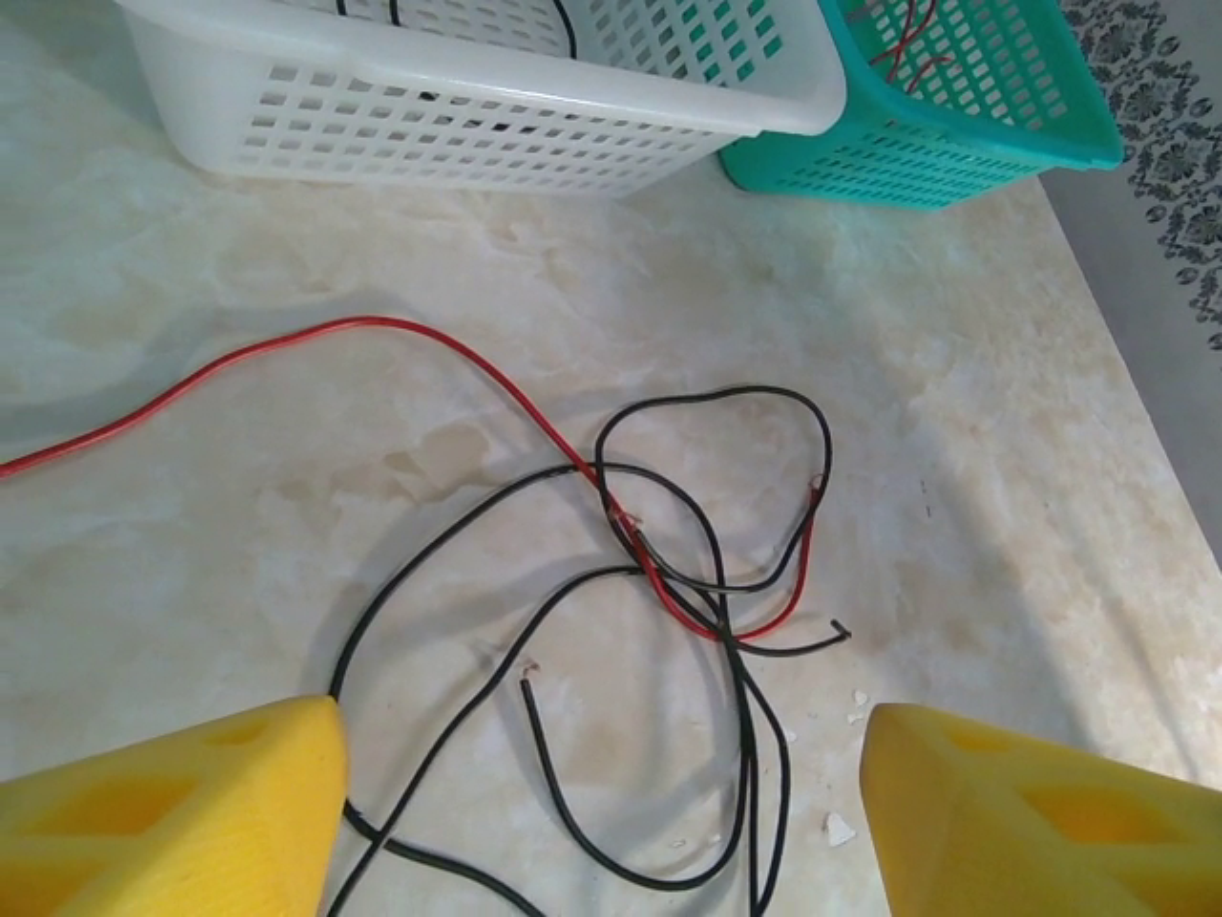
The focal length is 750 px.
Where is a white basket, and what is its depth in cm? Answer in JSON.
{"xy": [363, 115], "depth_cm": 22.4}
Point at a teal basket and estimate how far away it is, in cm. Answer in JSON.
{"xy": [951, 134], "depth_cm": 33.2}
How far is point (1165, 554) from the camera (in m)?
0.526
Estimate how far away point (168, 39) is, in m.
0.184
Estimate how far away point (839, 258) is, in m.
0.439
